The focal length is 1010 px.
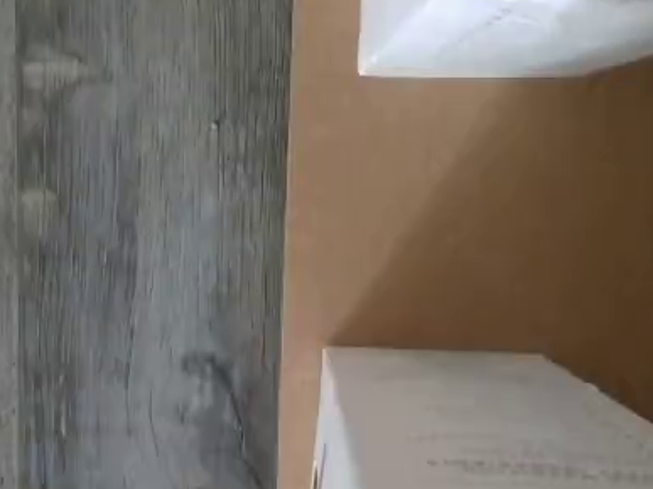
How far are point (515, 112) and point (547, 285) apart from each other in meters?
0.052

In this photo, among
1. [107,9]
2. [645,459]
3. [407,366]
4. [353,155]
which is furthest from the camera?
[107,9]

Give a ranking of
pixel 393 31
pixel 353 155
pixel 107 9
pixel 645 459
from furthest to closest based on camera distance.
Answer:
pixel 107 9, pixel 353 155, pixel 393 31, pixel 645 459

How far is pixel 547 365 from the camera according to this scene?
0.921ft

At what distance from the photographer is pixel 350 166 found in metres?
0.295

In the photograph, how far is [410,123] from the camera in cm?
29.5

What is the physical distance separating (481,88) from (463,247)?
0.152 ft

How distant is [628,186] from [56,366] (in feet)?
0.672

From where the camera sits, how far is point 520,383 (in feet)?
0.821

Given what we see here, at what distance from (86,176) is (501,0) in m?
0.235

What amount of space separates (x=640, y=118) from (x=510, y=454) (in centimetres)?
15.1

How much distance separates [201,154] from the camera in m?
0.362

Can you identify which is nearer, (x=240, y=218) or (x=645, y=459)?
(x=645, y=459)

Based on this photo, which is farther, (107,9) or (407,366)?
(107,9)

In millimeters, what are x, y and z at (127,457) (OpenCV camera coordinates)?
(-72, 77, 368)

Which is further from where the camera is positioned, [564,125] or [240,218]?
[240,218]

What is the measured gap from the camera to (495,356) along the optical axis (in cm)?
29.1

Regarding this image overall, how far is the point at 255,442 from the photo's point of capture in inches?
14.62

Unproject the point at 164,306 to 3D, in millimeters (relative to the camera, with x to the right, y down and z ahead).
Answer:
(-58, 22, 365)

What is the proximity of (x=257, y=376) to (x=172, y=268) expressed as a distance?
0.163ft

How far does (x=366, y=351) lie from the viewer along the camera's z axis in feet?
0.956

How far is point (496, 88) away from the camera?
29.5 cm

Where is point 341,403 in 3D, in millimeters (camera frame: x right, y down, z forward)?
(3, 34, 215)
